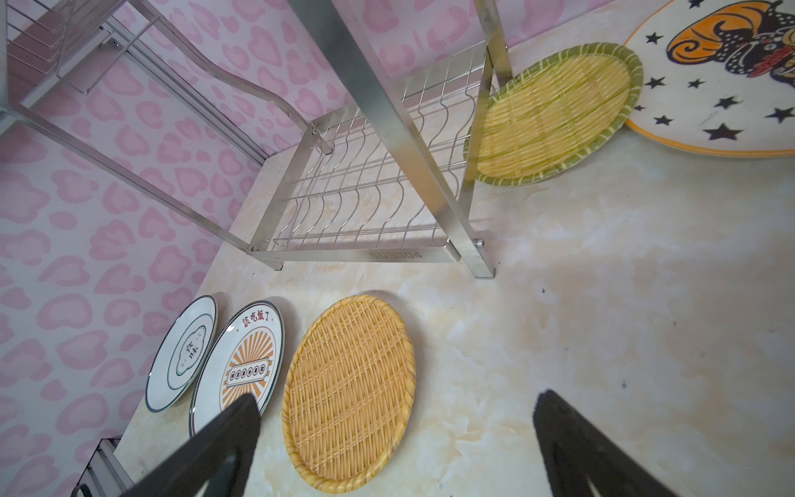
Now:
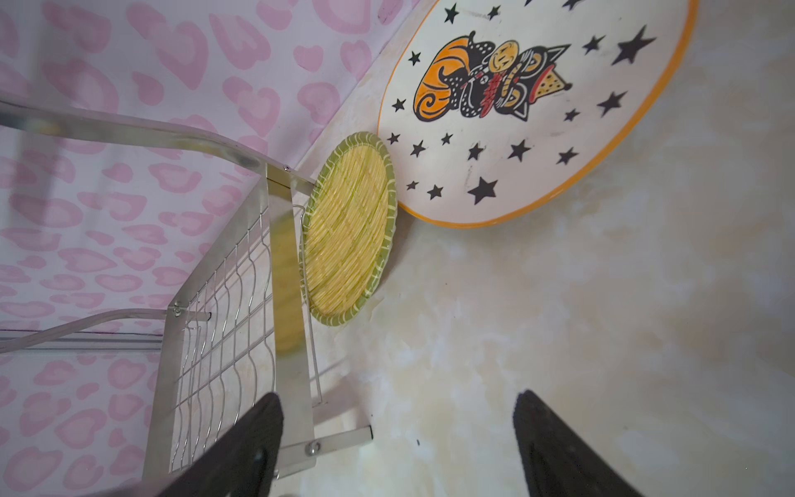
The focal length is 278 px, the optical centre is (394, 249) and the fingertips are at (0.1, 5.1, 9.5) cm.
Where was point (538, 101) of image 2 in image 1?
out of view
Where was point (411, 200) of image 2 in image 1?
[634, 118]
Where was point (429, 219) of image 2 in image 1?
[654, 135]
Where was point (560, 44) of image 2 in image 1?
out of view
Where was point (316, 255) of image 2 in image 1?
[487, 135]
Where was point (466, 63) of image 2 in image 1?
[755, 27]
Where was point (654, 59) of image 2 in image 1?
out of view
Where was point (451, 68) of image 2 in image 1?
[733, 25]
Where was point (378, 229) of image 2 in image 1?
[588, 127]
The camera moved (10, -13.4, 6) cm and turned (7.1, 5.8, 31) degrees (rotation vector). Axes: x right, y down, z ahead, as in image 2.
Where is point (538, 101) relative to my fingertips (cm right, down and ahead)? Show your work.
Match in image 1: out of view, so can't triangulate
Estimated depth ≈ 19.0 cm
Right of the camera ≈ 9.9 cm
Down from the camera ≈ -9.5 cm
From the fingertips = (right, down, depth) - fingertips = (9.9, -9.5, 19.0) - (0.1, 5.1, 9.5) = (9.8, -14.6, 9.5) cm
Between the fingers? no
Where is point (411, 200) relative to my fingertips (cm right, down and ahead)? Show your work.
Match in image 1: (634, 118)
Lens distortion: small
Without the rotation = (634, 118) rotated by (-7.1, -5.8, -31) degrees = (498, 80)
Shift in y = 80 - 200 = -120 px
Pixels from centre = 80 - 249 = -169 px
Depth = (focal length · move down - pixels from centre · move ahead) / shift = (278 · (-13.4) - (-169) · 6) / (-120) = (-3725.2 - (-1014)) / (-120) = -2711.2 / (-120) = 22.6 cm
Right of the camera ≈ 1.4 cm
Down from the camera ≈ -3.7 cm
From the fingertips = (right, down, depth) - fingertips = (1.4, -3.7, 22.6) - (0.1, 5.1, 9.5) = (1.3, -8.8, 13.1) cm
Between the fingers? no
